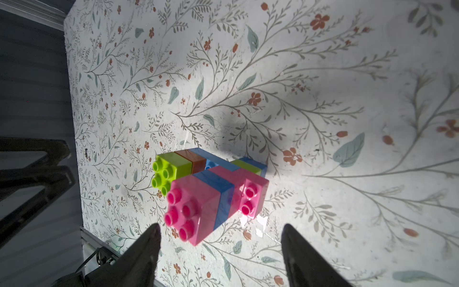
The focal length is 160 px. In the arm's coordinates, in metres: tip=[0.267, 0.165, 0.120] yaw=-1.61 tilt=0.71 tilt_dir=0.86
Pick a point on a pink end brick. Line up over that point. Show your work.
Pink end brick: pixel (193, 199)
Going straight down, the gripper lands at: (258, 200)
Error right in the picture: about -0.024 m
Error up in the picture: about 0.013 m
Picture right, in the arm's axes = (cos(yaw), sin(yaw)) = (cos(-1.61), sin(-1.61)) = (-0.039, -0.999)
Picture up, in the arm's axes = (-sin(yaw), cos(yaw)) = (0.999, -0.039)
Move = error right * picture right + error up * picture up = -0.024 * (-0.039, -0.999) + 0.013 * (0.999, -0.039) = (0.014, 0.023) m
New position = tip + move = (0.267, 0.165) + (0.014, 0.023) = (0.281, 0.188) m
Length of the move = sqrt(0.014^2 + 0.023^2) = 0.027 m
Lined up already (within 0.02 m)? 0.027 >= 0.02, so no
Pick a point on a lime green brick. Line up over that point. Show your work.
Lime green brick: pixel (171, 165)
Going straight down, the gripper lands at: (258, 200)
Error right in the picture: about -0.071 m
Error up in the picture: about 0.026 m
Picture right, in the arm's axes = (cos(yaw), sin(yaw)) = (cos(-1.61), sin(-1.61)) = (-0.039, -0.999)
Picture up, in the arm's axes = (-sin(yaw), cos(yaw)) = (0.999, -0.039)
Move = error right * picture right + error up * picture up = -0.071 * (-0.039, -0.999) + 0.026 * (0.999, -0.039) = (0.029, 0.070) m
New position = tip + move = (0.267, 0.165) + (0.029, 0.070) = (0.296, 0.235) m
Length of the move = sqrt(0.029^2 + 0.070^2) = 0.076 m
Lined up already (within 0.02 m)? 0.076 >= 0.02, so no
